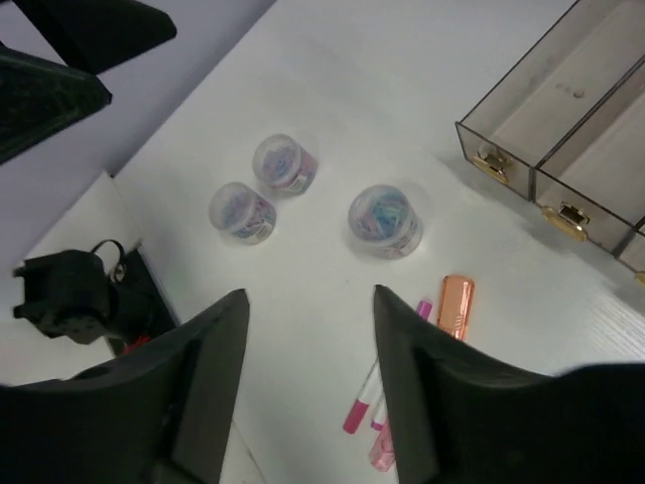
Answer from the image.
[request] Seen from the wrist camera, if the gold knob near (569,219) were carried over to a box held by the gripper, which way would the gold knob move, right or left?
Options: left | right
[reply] left
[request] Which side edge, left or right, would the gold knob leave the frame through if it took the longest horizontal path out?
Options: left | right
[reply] left
